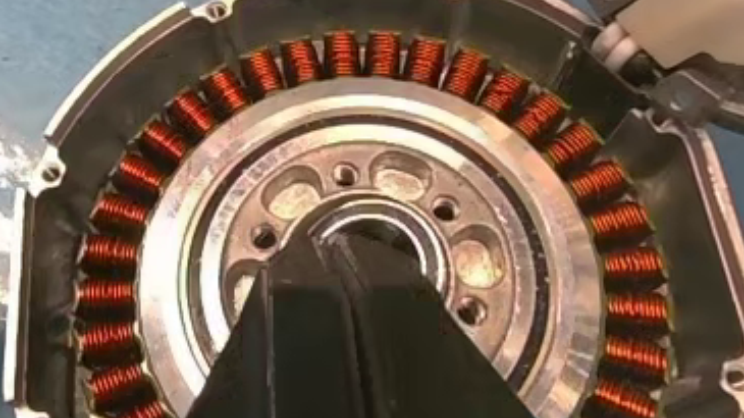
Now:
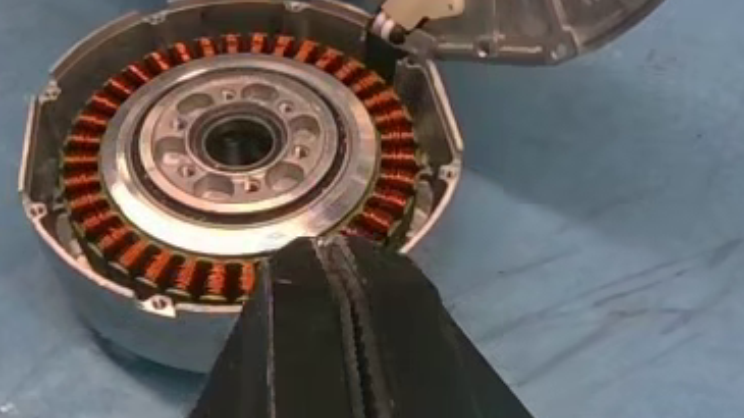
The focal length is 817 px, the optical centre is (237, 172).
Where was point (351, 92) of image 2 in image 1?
[550, 169]
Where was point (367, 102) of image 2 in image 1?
[577, 188]
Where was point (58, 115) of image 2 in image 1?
[62, 202]
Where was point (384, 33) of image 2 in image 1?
[613, 61]
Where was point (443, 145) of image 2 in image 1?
[721, 304]
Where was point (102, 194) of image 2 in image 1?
[142, 369]
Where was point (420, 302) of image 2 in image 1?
on the gripper
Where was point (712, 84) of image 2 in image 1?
out of view
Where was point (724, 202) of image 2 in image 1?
out of view
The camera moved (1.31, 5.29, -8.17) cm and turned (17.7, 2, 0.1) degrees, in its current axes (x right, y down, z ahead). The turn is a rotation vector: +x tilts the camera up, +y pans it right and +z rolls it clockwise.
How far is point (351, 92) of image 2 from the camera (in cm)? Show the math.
In image 1: (550, 169)
Lens distortion: small
With the camera's turn undone = (550, 169) rotated by (-17.7, -2, -0.1) degrees = (532, 427)
Shift in y = 427 - 92 = 335 px
Pixels from centre = 427 - 172 = 255 px
Depth = (focal length * move down - pixels from centre * move ahead) / shift = (817 * 5.29 - 255 * (-8.17)) / 335 = (4321.93 - (-2083.35)) / 335 = 6405.28 / 335 = 19.1 cm
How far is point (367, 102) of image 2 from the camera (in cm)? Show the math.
In image 1: (577, 188)
Lens distortion: small
With the camera's turn undone = (577, 188) rotated by (-17.7, -2, -0.1) degrees = (562, 448)
Shift in y = 448 - 102 = 346 px
Pixels from centre = 448 - 172 = 276 px
Depth = (focal length * move down - pixels from centre * move ahead) / shift = (817 * 5.29 - 276 * (-8.17)) / 346 = (4321.93 - (-2254.92)) / 346 = 6576.85 / 346 = 19.0 cm
